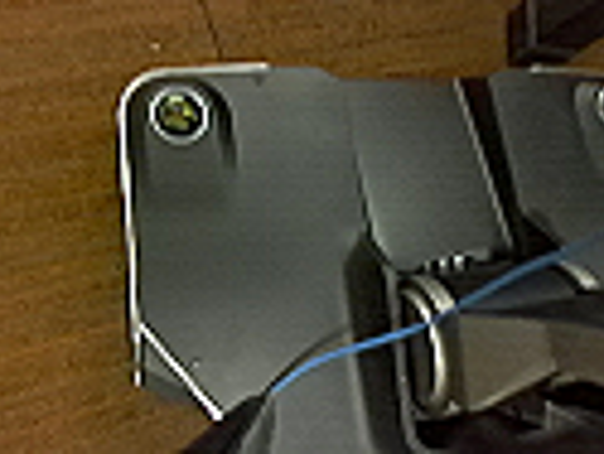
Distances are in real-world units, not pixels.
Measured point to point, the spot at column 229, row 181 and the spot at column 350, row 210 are 12.2 centimeters apart.
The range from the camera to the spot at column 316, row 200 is 43.9 centimeters.
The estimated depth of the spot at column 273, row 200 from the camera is 43.2 centimeters.
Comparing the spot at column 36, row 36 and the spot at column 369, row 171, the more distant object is the spot at column 36, row 36.
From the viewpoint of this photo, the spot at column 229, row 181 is 42.8 centimeters away.
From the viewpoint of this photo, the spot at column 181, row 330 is 39.7 centimeters away.
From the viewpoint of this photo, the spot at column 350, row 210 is 44.2 centimeters away.
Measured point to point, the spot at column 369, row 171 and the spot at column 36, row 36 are 52.2 centimeters apart.
